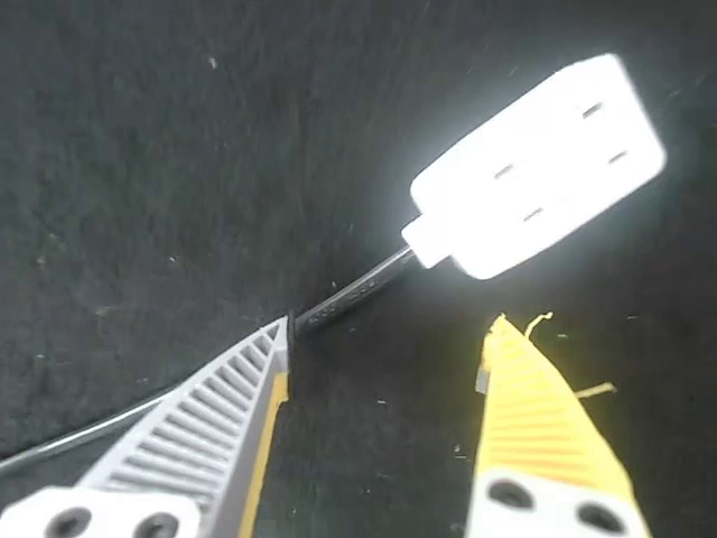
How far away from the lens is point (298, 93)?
4.89 inches

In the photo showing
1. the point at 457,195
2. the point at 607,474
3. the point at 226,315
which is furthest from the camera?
the point at 226,315

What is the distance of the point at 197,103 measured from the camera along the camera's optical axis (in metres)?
0.123

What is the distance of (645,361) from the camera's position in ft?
0.478

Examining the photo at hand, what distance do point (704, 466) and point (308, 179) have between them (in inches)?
5.75

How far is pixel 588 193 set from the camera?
0.108m

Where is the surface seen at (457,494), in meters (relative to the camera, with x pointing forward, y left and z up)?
(0.150, -0.033, -0.068)

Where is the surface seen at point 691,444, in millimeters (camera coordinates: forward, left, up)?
(152, -103, -54)

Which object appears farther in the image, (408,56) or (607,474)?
(408,56)

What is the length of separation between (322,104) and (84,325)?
0.083 metres

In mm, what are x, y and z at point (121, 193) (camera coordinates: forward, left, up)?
(126, 55, 17)

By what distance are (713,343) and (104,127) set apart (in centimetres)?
17.4

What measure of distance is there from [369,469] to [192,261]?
0.252 ft

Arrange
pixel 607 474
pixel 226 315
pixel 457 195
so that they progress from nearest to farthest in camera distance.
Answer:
pixel 607 474
pixel 457 195
pixel 226 315

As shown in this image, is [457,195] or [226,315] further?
[226,315]

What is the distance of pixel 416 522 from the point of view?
15.1cm

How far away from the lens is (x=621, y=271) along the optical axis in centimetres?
13.9

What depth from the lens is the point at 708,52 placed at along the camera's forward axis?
0.423ft

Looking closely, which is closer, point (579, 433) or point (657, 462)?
point (579, 433)

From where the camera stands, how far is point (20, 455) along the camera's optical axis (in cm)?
13.9

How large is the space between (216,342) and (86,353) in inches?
1.33

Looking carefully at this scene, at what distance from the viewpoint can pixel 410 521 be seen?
151 millimetres

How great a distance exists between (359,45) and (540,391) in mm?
87
